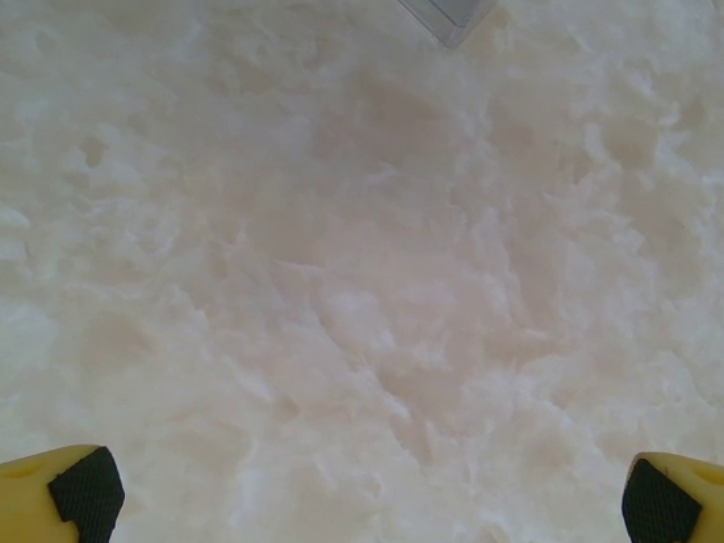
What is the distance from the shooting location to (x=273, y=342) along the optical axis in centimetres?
24.3

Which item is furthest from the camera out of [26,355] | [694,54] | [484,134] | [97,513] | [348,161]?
[694,54]

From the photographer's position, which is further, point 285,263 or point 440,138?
point 440,138

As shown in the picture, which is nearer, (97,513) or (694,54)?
(97,513)

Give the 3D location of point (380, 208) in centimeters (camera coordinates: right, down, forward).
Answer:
(1.0, -3.2, 26.6)

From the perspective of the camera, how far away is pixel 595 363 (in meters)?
0.283

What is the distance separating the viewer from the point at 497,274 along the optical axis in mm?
277

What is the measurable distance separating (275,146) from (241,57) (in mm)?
49

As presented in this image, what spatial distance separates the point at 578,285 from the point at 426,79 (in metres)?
0.142

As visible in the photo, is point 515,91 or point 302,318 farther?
point 515,91

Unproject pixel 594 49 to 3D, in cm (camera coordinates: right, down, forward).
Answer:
(14.3, -13.6, 31.7)

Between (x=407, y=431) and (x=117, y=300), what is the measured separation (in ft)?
0.487

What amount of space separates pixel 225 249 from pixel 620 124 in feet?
0.803

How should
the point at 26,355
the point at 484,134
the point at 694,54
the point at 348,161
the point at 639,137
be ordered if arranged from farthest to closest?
the point at 694,54 → the point at 639,137 → the point at 484,134 → the point at 348,161 → the point at 26,355

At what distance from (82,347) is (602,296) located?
0.876 feet

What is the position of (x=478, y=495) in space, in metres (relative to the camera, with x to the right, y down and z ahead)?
(0.059, 0.112, 0.255)

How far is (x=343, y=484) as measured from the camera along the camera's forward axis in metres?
0.240

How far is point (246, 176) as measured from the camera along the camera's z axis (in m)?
0.252

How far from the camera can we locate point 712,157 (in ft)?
1.071

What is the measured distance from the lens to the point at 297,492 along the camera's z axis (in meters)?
0.234

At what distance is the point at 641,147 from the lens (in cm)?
31.4

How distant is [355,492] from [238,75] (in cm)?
21.1

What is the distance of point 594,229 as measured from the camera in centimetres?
29.6
